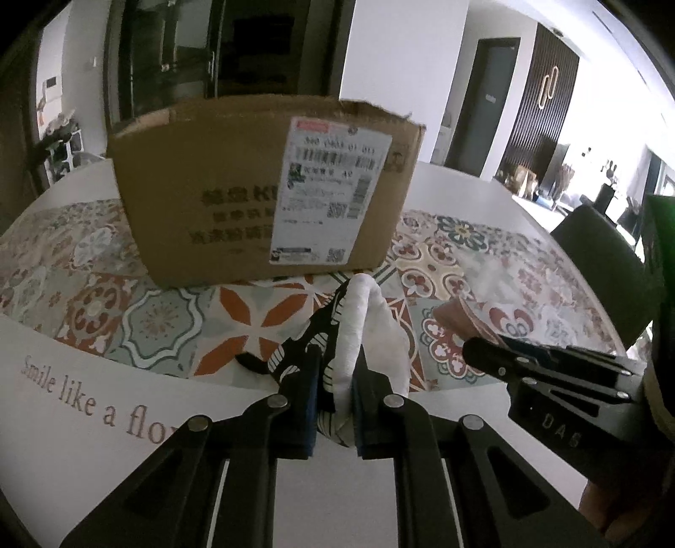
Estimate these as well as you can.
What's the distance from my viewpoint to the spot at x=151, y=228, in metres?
0.163 metres
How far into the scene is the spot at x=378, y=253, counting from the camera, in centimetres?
25.4 centimetres
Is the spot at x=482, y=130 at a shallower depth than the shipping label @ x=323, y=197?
nope
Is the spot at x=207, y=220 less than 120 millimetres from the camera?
nope
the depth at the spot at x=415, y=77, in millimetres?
1001 millimetres
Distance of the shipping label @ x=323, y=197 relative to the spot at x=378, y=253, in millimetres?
90 millimetres
